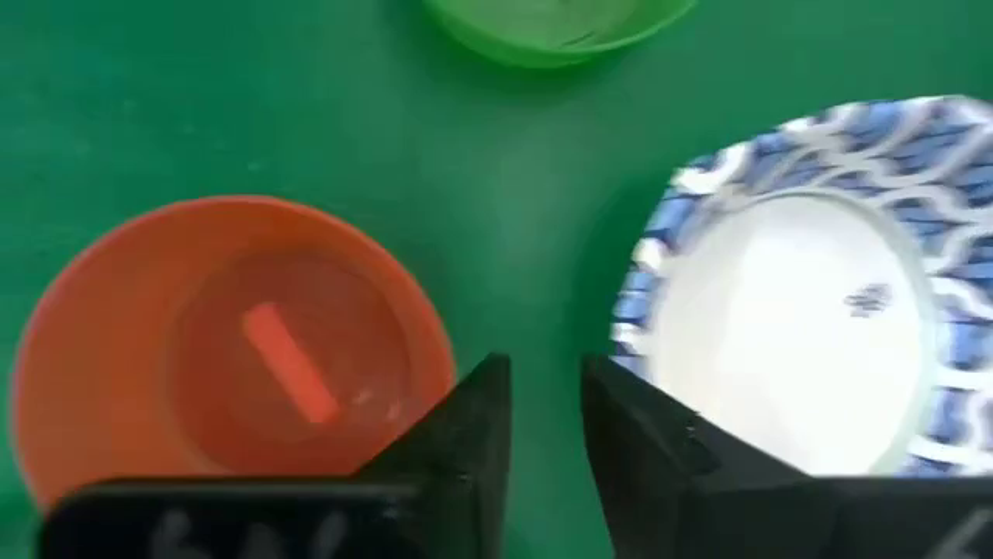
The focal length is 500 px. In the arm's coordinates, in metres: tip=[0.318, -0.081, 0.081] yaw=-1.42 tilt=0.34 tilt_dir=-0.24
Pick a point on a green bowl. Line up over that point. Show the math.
Green bowl: pixel (522, 22)
Spot straight below the gripper: (494, 323)
Offset right in the image ≈ 0.011 m
Offset up in the image ≈ 0.120 m
Image right, in the arm's axes = (cos(yaw), sin(yaw)) = (cos(-1.42), sin(-1.42)) = (0.150, -0.989)
Image up, in the arm's axes = (-sin(yaw), cos(yaw)) = (0.989, 0.150)
Move = offset right · image right + offset up · image up = 0.011 · (0.150, -0.989) + 0.120 · (0.989, 0.150) = (0.120, 0.007) m
New position = tip + move = (0.318, -0.081) + (0.120, 0.007) = (0.438, -0.074) m
Length of the move = √(0.120² + 0.007²) = 0.120 m
Lined up before the move (within 0.02 m)? 0.120 ≥ 0.02, so no
